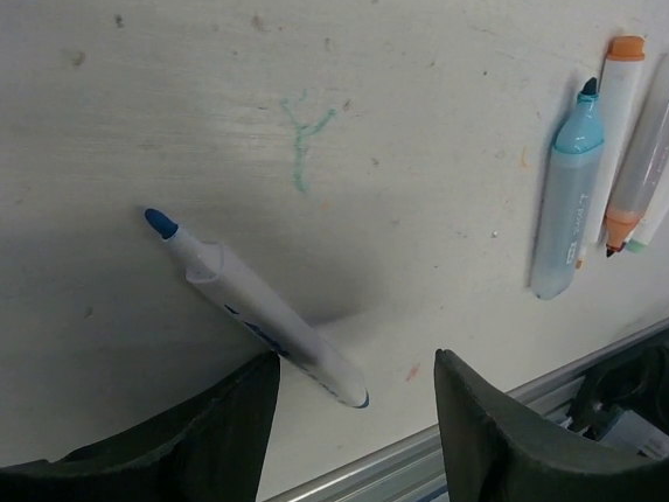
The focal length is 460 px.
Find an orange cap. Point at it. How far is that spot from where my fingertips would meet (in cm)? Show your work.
Where the fingertips would meet: at (355, 354), depth ~ 14.8 cm
Orange cap: at (626, 48), depth ~ 16.9 cm
Ahead = object depth - fingertip depth = 16.9 - 14.8 = 2.1 cm
Right of the fingertips ~ 10.0 cm
Down from the fingertips ~ -11.1 cm
Total distance = sqrt(ahead**2 + right**2 + down**2) = sqrt(2.1**2 + 10.0**2 + (-11.1)**2) = 15.1 cm
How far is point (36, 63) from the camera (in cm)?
8.1
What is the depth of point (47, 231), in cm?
9.5
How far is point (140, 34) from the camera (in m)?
0.087
